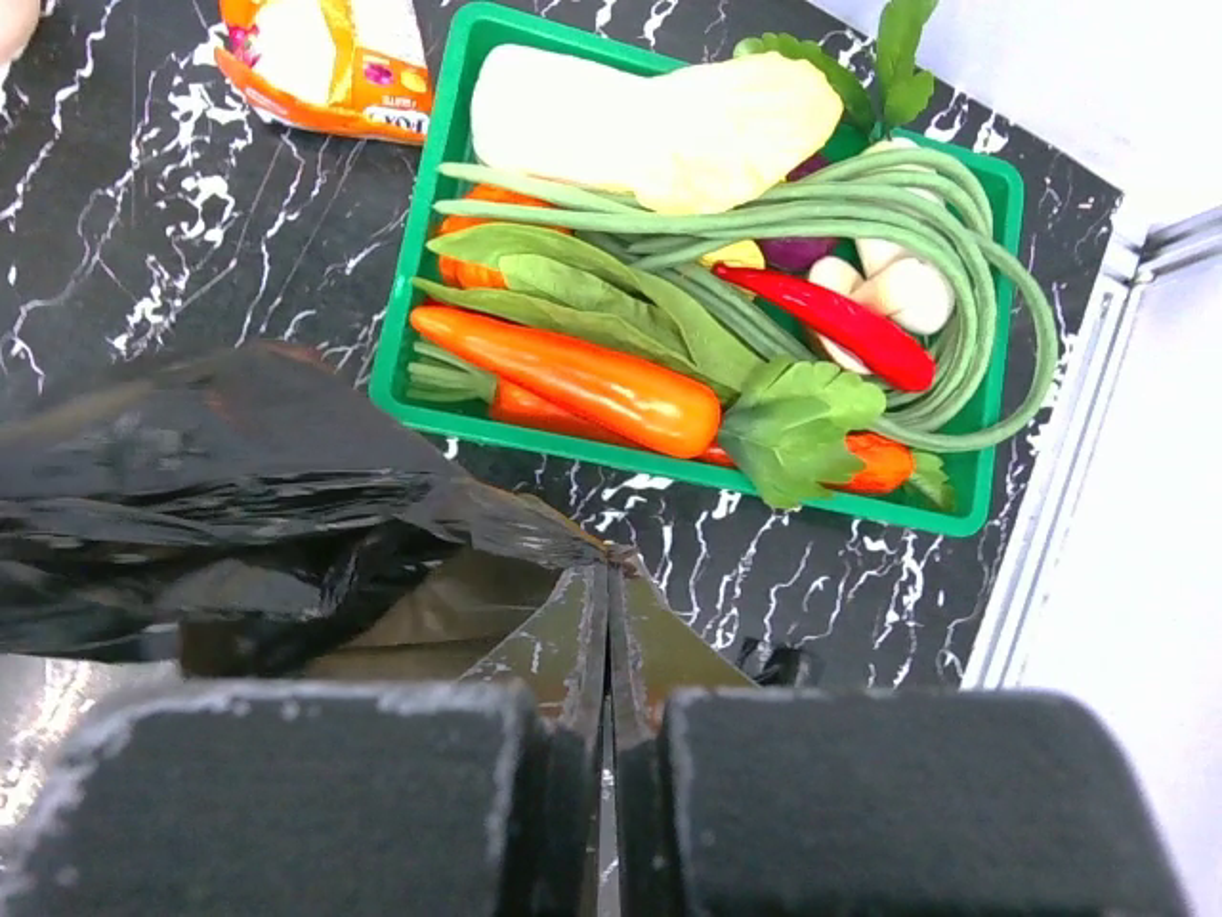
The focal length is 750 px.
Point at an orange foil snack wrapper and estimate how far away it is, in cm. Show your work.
Location: (316, 65)
Edges: (224, 72), (426, 72)
Size in pixels = 426 - 224 = 202 px
Real size ≈ 11.2 cm
Depth = focal length * real size / size in pixels = 750 * 11.2 / 202 = 41.6 cm
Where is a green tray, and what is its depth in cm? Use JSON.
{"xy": [447, 134], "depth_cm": 41.3}
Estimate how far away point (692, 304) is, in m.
0.43
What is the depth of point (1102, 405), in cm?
57.7
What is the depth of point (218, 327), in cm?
43.8
